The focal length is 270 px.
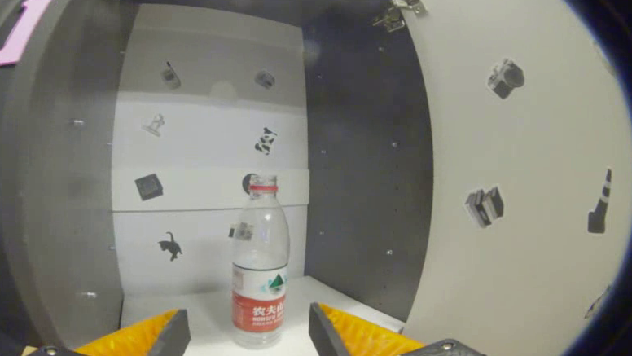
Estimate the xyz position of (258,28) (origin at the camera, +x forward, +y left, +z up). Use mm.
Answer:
(463, 100, 363)

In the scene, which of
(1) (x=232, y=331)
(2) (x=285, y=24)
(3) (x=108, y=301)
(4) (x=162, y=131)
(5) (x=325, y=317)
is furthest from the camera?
(2) (x=285, y=24)

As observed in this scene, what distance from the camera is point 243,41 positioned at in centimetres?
44.3

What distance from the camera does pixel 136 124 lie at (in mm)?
330

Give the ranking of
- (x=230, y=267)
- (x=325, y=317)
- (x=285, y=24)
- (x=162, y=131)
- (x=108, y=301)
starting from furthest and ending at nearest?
(x=285, y=24)
(x=230, y=267)
(x=162, y=131)
(x=108, y=301)
(x=325, y=317)

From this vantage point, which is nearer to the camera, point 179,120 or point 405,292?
point 405,292

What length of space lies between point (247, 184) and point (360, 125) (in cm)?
22.1

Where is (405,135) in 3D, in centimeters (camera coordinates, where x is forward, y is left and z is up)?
(33.4, -12.4, 6.3)

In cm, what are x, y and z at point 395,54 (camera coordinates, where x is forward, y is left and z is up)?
(33.0, -12.8, 19.8)

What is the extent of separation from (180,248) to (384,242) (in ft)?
1.054

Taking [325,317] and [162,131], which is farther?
[162,131]

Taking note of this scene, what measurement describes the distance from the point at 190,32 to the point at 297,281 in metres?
0.589

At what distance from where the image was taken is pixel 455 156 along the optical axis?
269 mm

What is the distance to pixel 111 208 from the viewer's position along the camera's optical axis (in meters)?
0.304

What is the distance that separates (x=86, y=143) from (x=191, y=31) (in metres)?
0.354

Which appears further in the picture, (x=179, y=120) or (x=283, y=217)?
(x=179, y=120)

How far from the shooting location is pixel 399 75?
0.332 metres

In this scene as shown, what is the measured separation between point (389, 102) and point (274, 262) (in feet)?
0.934

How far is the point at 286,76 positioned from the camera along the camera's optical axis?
19.65 inches

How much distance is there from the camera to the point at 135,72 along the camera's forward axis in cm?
32.5

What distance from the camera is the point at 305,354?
24.6 centimetres

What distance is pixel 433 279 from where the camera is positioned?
278 millimetres

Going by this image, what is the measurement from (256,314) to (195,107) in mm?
369
